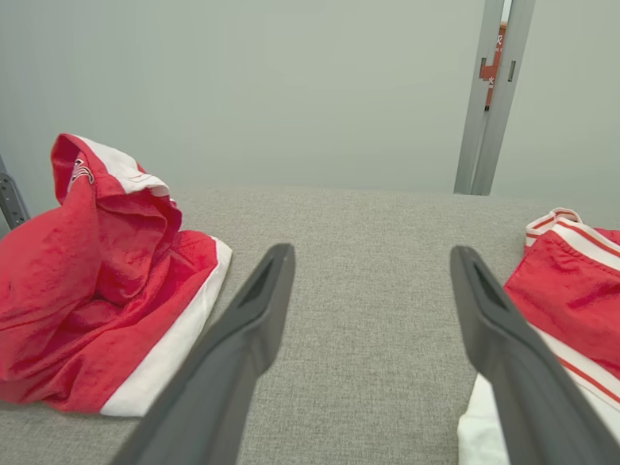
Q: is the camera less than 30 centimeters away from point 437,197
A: No.
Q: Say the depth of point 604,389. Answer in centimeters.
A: 20.6
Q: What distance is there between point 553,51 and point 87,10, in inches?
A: 32.1
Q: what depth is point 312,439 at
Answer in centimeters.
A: 20.8
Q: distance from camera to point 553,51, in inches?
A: 24.5
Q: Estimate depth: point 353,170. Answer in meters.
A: 0.783
